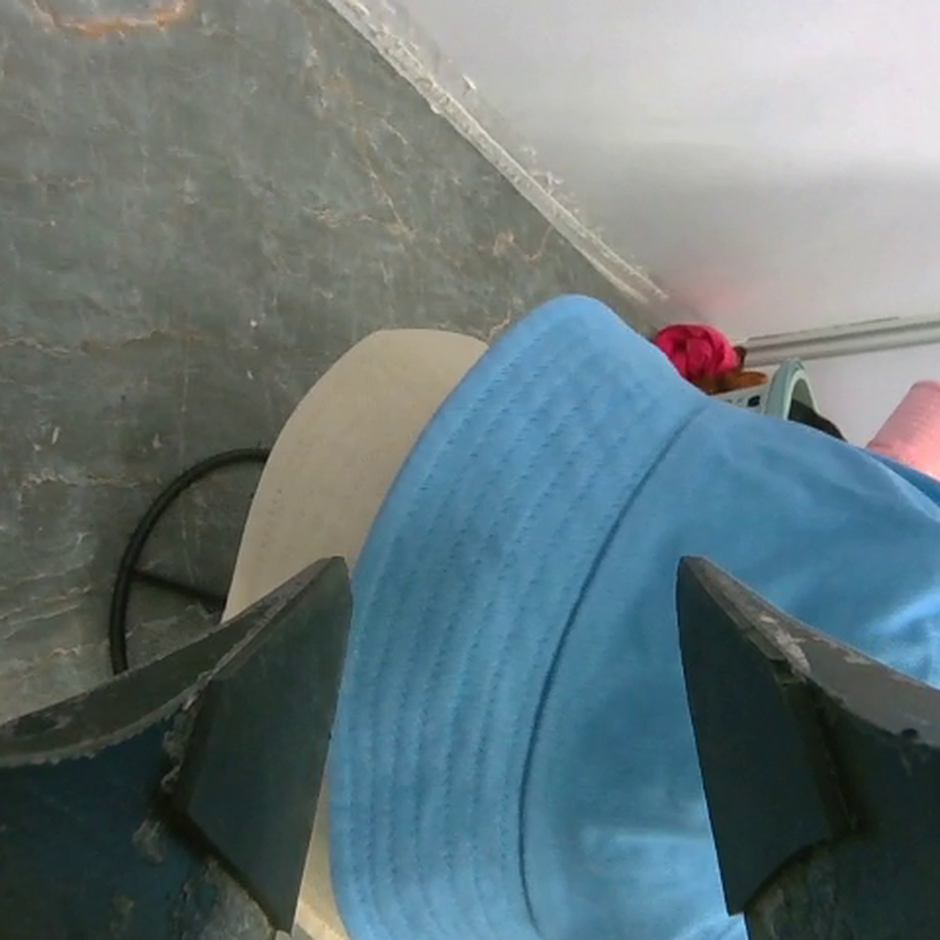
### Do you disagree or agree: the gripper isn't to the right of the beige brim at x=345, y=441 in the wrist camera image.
Disagree

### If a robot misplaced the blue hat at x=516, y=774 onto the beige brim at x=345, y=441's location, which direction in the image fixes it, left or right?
Right

